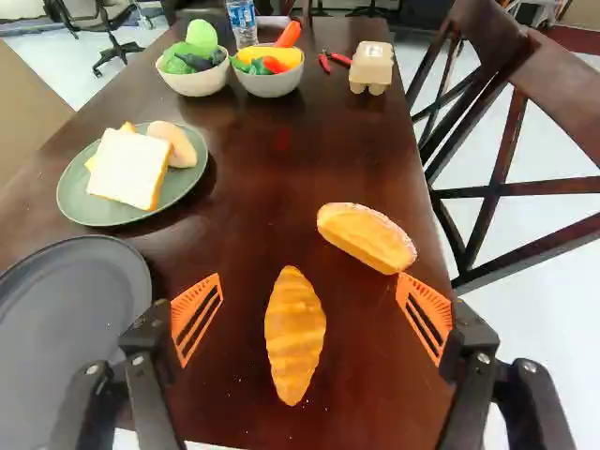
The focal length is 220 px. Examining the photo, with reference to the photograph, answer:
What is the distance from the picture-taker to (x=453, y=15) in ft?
1.956

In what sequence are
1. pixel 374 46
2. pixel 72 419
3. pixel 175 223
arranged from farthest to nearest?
1. pixel 374 46
2. pixel 175 223
3. pixel 72 419

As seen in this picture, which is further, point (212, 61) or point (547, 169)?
point (547, 169)

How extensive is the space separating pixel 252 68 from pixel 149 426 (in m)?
0.581

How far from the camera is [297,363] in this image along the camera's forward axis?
222mm

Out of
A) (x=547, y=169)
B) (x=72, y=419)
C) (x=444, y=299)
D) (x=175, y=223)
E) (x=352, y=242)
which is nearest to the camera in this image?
(x=72, y=419)

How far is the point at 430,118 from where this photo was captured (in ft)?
2.293

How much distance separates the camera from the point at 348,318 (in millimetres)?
276

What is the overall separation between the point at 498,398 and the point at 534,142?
213.3 centimetres

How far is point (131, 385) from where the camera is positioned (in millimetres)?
94

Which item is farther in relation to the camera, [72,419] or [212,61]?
[212,61]

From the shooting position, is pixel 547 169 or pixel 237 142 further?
pixel 547 169

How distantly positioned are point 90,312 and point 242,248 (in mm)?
202

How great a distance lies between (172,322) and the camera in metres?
0.121

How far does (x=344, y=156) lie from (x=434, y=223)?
20.1 centimetres

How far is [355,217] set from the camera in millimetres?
284

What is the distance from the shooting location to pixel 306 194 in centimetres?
37.9

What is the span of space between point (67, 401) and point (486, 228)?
2.236 feet

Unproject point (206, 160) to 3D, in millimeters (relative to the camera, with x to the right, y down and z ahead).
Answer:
(-182, -132, 399)

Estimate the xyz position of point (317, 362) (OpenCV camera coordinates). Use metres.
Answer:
(0.009, 0.134, 0.234)

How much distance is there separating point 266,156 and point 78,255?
330mm

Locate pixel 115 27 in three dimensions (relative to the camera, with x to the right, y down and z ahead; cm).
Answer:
(-176.7, -189.3, 195.1)

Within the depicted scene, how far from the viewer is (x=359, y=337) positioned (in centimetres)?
26.4
